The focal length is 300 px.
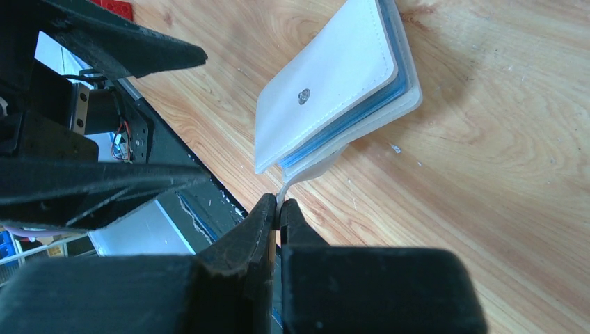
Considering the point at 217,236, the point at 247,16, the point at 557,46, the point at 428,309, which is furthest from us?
the point at 217,236

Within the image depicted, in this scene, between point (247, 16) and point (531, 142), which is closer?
point (531, 142)

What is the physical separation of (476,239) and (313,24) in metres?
0.159

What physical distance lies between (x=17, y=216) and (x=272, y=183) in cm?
16.2

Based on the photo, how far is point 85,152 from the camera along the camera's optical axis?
0.190 metres

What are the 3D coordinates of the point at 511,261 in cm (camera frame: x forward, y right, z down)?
(14.6, 10.8, 4.7)

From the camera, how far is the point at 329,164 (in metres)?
0.160

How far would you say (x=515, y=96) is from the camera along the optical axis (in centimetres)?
13.1

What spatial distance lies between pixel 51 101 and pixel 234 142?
0.449 feet

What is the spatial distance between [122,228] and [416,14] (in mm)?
628

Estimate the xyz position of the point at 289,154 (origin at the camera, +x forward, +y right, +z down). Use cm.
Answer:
(16.3, -0.1, -0.6)

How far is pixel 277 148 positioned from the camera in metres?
0.167

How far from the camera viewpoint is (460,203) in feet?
0.512

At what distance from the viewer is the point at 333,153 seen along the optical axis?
154 mm

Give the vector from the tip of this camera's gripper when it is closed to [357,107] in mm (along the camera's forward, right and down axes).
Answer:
(-12, 36, -45)

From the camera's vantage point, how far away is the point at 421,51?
0.153 meters

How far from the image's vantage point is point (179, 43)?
0.629 ft

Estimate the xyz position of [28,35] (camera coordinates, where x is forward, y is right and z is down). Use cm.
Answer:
(16.3, -14.6, -7.1)

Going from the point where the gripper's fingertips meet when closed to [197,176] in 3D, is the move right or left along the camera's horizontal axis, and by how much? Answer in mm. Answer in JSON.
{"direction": "left", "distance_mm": 48}

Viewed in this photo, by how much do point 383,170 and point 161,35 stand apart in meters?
0.162

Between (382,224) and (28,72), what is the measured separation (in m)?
0.222

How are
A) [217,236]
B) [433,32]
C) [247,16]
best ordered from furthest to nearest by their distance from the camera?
1. [217,236]
2. [247,16]
3. [433,32]

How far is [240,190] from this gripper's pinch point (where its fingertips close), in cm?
14.6

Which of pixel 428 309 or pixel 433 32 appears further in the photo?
pixel 433 32

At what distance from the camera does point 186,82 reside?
314 mm

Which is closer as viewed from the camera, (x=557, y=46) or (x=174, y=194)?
(x=557, y=46)

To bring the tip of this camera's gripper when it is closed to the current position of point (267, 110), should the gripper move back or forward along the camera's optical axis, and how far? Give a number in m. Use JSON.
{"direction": "forward", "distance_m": 0.040}
